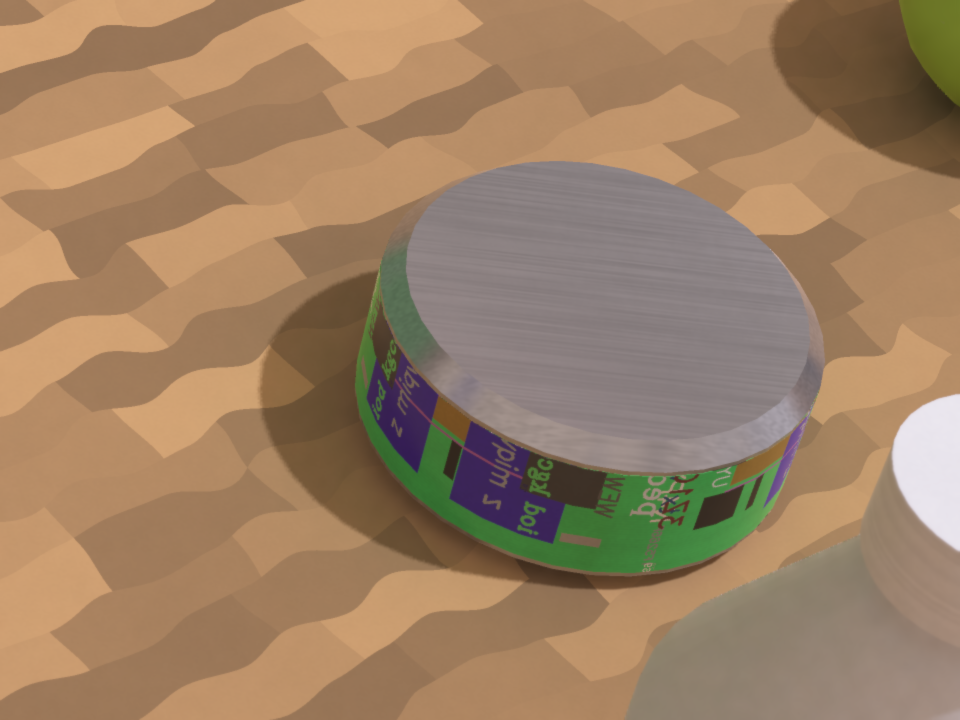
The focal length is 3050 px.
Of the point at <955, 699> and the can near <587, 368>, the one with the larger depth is the can near <587, 368>.
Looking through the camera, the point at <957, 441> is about 0.350 meters away.
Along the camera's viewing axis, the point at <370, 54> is 0.664 meters out.
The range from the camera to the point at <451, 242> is 0.567 meters.
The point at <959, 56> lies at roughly 0.663 meters from the camera.
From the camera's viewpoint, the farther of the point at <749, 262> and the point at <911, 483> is the point at <749, 262>.
